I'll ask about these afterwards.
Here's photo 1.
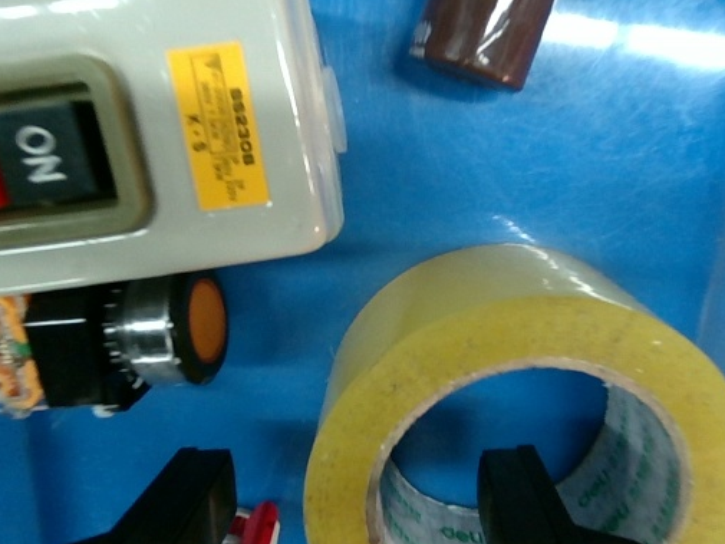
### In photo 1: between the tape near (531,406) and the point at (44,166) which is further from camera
Probably the tape near (531,406).

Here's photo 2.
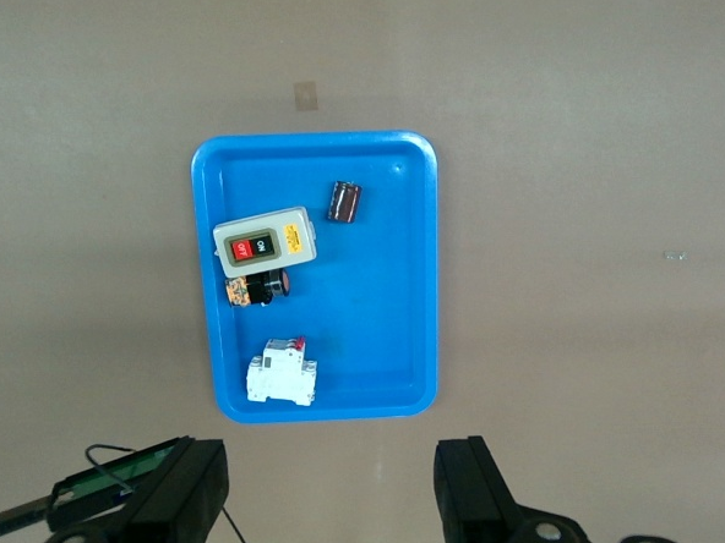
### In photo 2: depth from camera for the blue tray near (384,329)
About 57.7 centimeters from the camera.

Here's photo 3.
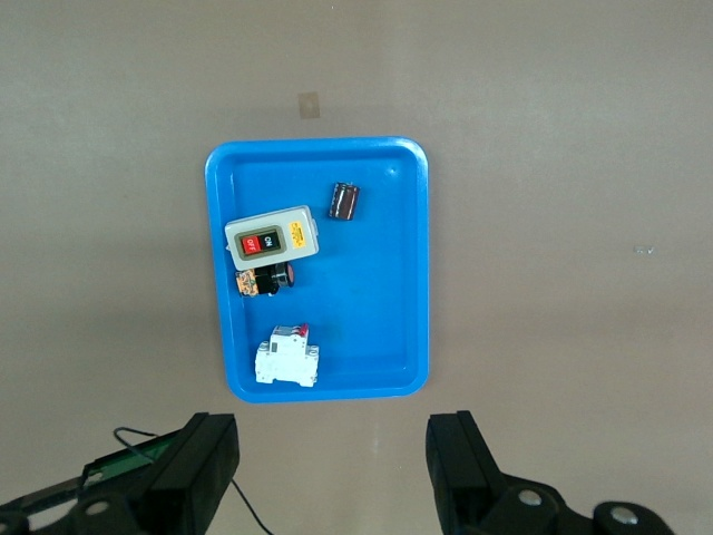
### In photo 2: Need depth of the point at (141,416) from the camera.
About 58.7 centimeters from the camera.

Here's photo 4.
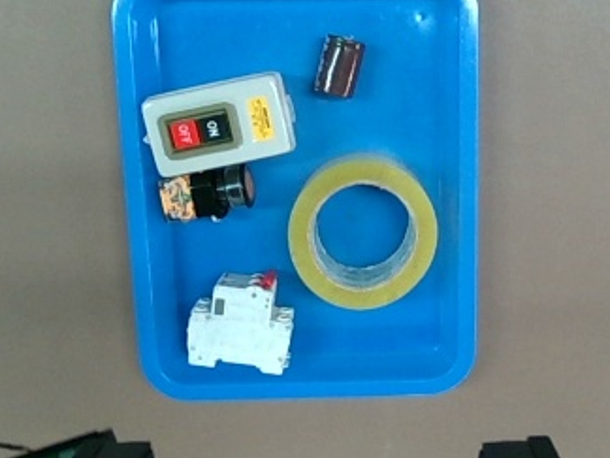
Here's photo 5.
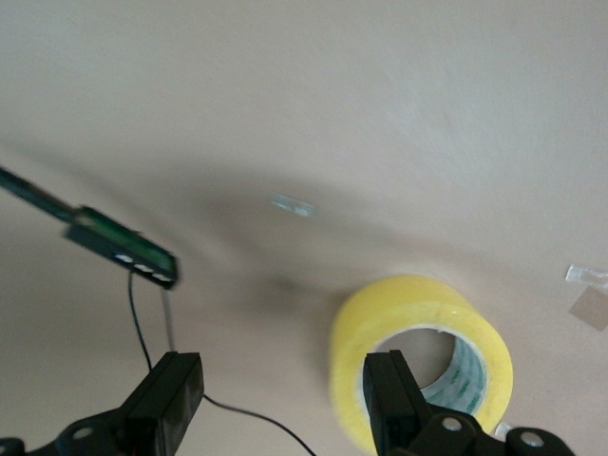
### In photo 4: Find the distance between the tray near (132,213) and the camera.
The depth is 55.9 centimeters.

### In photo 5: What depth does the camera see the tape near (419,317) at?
Maybe 20.4 centimeters.

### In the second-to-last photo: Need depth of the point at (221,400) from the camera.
59.3 centimeters.

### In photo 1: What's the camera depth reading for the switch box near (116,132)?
Around 10.5 centimeters.

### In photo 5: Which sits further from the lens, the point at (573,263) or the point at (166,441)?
My answer is the point at (573,263).

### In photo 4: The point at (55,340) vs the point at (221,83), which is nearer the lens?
The point at (221,83), it seems.

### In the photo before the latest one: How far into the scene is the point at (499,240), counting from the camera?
Maybe 57.7 centimeters.

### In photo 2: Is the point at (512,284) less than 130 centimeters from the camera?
Yes

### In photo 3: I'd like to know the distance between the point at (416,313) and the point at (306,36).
I'd say 35.8 centimeters.

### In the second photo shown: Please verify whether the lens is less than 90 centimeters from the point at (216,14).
Yes

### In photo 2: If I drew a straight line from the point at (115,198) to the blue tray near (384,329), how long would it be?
approx 34.3 centimeters

